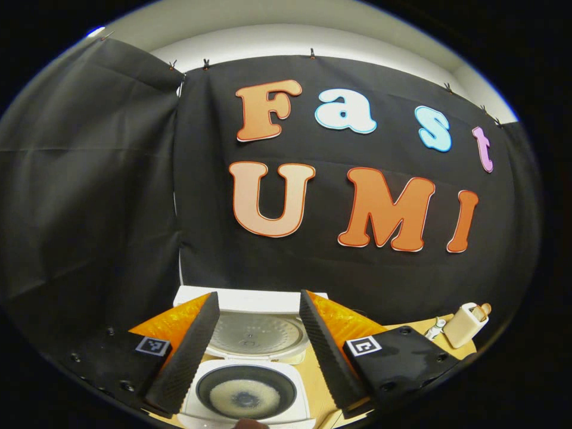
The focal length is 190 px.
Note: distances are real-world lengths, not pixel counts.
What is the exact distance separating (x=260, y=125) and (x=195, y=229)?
23.74 inches

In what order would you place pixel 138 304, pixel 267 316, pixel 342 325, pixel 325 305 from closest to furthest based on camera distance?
pixel 342 325, pixel 325 305, pixel 267 316, pixel 138 304

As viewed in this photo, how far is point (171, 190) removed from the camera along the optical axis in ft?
2.47

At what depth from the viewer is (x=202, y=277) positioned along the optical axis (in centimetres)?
86.0

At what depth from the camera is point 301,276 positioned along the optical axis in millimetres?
706

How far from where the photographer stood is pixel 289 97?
644 millimetres

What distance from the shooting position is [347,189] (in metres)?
0.64

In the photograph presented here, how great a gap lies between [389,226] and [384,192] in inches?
5.19

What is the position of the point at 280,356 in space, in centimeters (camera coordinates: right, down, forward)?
(0.4, 35.7, 31.3)

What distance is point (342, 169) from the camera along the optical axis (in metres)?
0.63

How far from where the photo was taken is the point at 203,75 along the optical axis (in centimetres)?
68.8

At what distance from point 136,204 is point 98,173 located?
0.728 ft

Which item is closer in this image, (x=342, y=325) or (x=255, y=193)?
(x=342, y=325)

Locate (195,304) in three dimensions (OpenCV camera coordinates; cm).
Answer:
(-6.3, 7.5, 11.2)

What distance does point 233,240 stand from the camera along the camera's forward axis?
0.78 metres

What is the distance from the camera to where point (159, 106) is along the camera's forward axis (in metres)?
0.59

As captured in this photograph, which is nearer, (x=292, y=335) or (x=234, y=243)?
(x=292, y=335)

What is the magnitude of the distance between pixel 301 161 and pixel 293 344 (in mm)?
628

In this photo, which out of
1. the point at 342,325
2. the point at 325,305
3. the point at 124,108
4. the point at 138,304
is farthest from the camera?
the point at 138,304

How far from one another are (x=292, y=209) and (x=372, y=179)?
1.026 feet

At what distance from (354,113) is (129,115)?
85.2 centimetres

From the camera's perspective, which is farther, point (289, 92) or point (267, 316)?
point (289, 92)

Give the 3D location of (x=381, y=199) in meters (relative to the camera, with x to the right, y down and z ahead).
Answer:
(0.334, -0.060, 0.606)
